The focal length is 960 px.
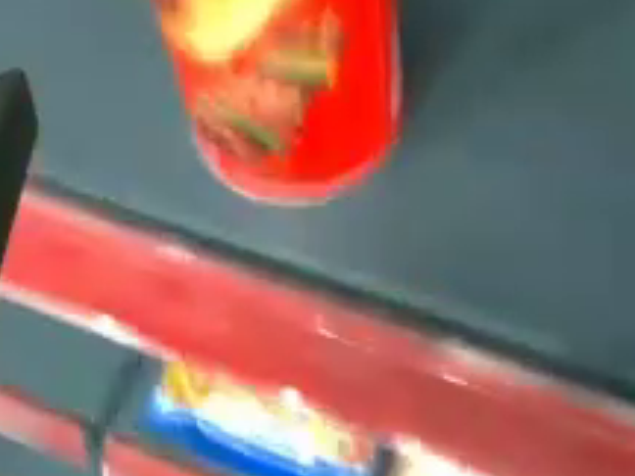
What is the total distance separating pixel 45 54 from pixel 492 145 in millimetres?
150

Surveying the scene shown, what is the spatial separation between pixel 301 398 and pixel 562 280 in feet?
0.28

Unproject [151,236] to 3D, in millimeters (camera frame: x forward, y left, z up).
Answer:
(281, 48, 1)

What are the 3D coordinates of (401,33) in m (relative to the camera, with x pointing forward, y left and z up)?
(0.305, -0.027, 0.066)

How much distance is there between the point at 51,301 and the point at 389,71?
141mm

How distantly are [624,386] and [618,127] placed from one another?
8.0 centimetres

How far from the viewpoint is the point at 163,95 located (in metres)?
0.30

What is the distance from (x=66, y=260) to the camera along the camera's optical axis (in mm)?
302

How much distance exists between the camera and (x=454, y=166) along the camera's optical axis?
28.1cm

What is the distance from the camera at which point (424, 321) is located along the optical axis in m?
0.26

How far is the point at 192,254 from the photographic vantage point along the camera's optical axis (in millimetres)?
276

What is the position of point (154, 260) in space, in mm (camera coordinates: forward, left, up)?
(284, 48, -6)

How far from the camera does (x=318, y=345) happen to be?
0.27 metres

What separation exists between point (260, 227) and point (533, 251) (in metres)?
0.08

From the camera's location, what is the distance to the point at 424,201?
276 millimetres

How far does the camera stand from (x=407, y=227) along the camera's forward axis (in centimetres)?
27.2

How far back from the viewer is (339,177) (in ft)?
0.90

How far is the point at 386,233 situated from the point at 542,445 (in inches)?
2.74
